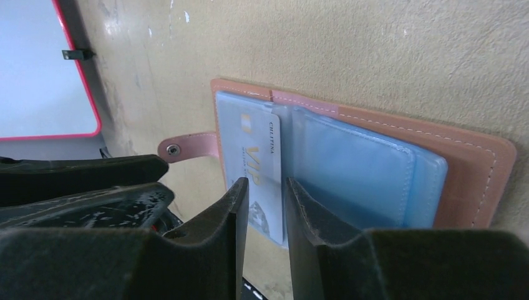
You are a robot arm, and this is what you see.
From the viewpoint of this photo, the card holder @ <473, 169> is 9 centimetres away.
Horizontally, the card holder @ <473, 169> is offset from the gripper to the right.
